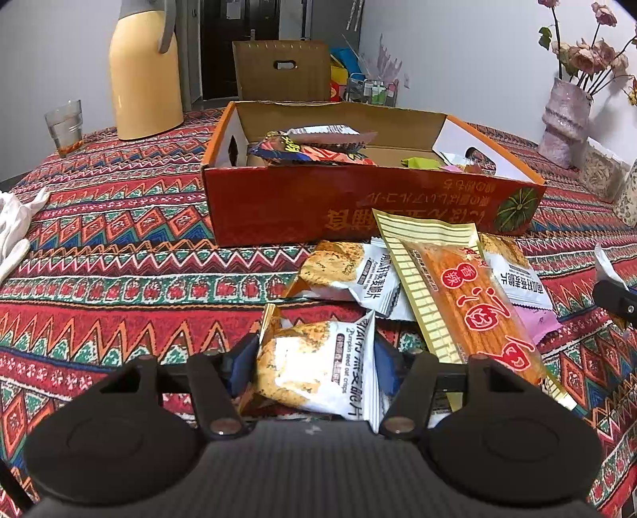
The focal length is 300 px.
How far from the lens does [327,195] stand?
0.210 metres

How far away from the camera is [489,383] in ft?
0.267

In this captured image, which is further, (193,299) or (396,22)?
(396,22)

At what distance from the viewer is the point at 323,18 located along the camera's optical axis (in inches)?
84.59

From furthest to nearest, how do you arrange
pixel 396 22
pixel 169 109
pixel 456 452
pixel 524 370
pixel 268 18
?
pixel 268 18 > pixel 396 22 > pixel 169 109 > pixel 524 370 > pixel 456 452

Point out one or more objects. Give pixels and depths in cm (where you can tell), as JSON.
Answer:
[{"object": "oat crisp packet", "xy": [319, 371], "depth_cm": 12.7}, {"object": "yellow flask", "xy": [145, 76], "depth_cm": 37.9}, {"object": "orange box", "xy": [358, 199], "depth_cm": 21.6}, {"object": "glass", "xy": [64, 127]}, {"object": "patterned red cloth", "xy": [119, 247], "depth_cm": 22.7}]

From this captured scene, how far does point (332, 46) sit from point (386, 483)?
3222 mm

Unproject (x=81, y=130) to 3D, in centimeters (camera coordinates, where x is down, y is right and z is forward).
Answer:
(-28.2, -48.2, 42.7)

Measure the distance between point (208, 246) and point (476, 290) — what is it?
0.660 ft

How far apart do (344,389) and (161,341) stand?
0.384 feet

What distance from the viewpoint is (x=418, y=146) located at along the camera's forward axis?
1.403ft

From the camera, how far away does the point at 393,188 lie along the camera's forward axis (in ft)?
0.696

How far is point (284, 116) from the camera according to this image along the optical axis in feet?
1.221

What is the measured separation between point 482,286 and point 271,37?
16.117 ft

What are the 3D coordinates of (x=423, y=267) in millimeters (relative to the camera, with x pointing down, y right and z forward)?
(1, 66, 171)

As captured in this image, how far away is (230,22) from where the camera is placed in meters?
3.222

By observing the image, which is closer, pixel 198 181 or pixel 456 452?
pixel 456 452

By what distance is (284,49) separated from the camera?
941mm
